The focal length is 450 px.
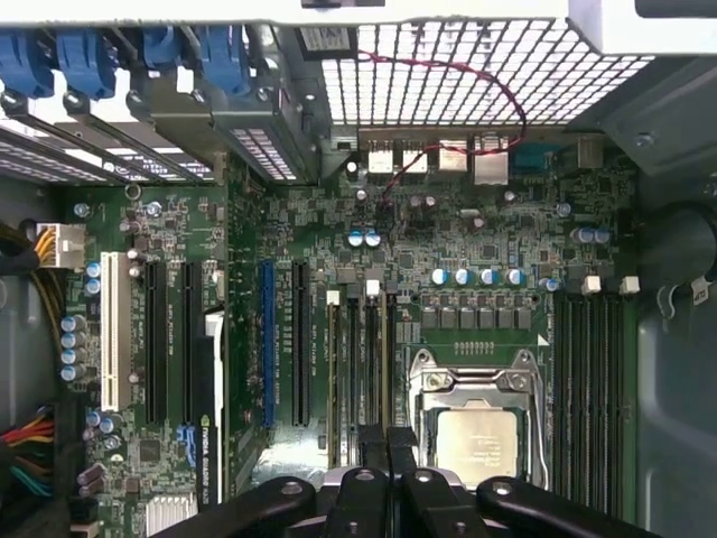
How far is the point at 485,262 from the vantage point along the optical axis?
9.71 inches

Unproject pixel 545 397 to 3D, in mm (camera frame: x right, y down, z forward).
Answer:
(105, 68, 246)

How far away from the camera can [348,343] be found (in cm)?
24.6

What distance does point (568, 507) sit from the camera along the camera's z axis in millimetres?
94

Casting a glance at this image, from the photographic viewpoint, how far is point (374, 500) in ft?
0.318

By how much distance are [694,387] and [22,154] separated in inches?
12.68

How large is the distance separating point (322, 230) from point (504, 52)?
0.136m

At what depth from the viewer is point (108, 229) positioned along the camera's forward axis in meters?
0.250

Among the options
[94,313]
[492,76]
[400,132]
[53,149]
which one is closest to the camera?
[492,76]

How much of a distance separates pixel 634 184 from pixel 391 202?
13.7cm

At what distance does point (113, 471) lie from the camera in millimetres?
250

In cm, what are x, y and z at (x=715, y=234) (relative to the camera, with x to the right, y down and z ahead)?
(15.4, -1.8, 18.8)

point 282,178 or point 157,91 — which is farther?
point 282,178

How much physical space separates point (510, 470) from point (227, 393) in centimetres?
15.9

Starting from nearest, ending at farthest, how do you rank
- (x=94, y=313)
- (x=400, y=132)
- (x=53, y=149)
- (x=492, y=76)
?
(x=492, y=76), (x=53, y=149), (x=400, y=132), (x=94, y=313)

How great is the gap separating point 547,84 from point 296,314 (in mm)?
160

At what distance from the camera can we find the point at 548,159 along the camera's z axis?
0.797 feet

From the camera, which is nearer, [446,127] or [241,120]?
[241,120]

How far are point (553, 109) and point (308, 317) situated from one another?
15.7 cm

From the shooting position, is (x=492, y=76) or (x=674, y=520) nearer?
(x=492, y=76)

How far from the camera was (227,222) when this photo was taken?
17.7 centimetres

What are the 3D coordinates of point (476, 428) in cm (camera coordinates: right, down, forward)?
(6.5, 8.3, 23.9)

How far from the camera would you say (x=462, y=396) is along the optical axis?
0.241 metres
